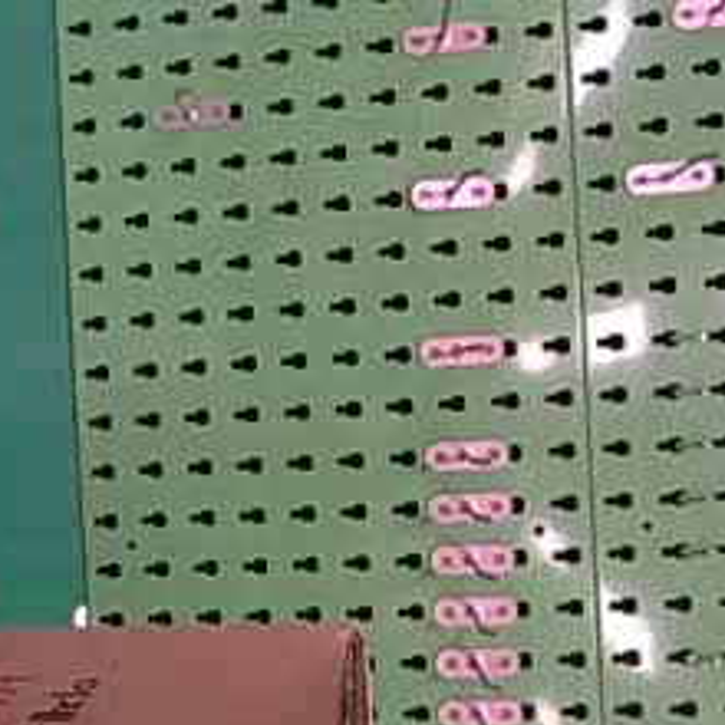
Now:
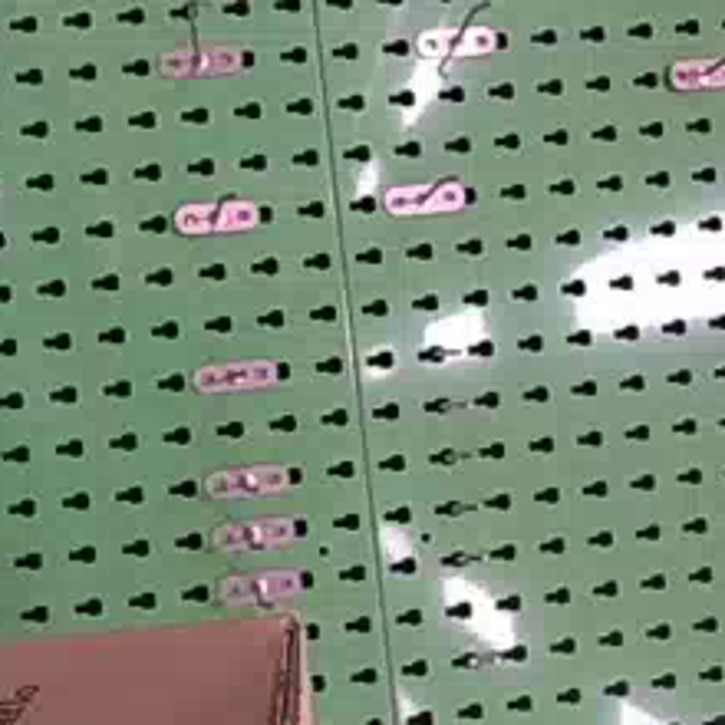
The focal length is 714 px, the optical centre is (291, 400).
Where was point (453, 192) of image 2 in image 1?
[701, 171]
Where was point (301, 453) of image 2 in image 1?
[523, 430]
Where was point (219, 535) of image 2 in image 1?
[435, 505]
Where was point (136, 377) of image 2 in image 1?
[365, 347]
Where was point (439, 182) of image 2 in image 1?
[691, 160]
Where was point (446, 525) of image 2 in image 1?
[670, 515]
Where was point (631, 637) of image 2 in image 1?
out of view
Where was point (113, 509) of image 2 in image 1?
[335, 472]
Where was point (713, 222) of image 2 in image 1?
out of view
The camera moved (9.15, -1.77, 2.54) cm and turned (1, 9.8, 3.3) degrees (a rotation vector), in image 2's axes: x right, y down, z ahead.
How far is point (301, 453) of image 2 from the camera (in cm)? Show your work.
Same point in image 1: (523, 430)
Lens distortion: small
With the camera's turn undone = (523, 430) rotated by (-1, -9.8, -3.3) degrees = (396, 432)
Parallax in x = 396 - 301 = 95 px
Pixels from centre = 396 - 291 = 105 px
Depth = (focal length × move right - pixels from centre × move ahead) / parallax = (714 × 9.15 - 105 × 2.54) / 95 = (6533.1 - 266.7) / 95 = 6266.4 / 95 = 66.0 cm
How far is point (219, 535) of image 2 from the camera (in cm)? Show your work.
Same point in image 1: (435, 505)
Lens distortion: small
With the camera's turn undone = (435, 505) rotated by (-1, -9.8, -3.3) degrees = (317, 511)
Parallax in x = 317 - 219 = 98 px
Pixels from centre = 317 - 291 = 26 px
Depth = (focal length × move right - pixels from centre × move ahead) / parallax = (714 × 9.15 - 26 × 2.54) / 98 = (6533.1 - 66.04) / 98 = 6467.06 / 98 = 66.0 cm
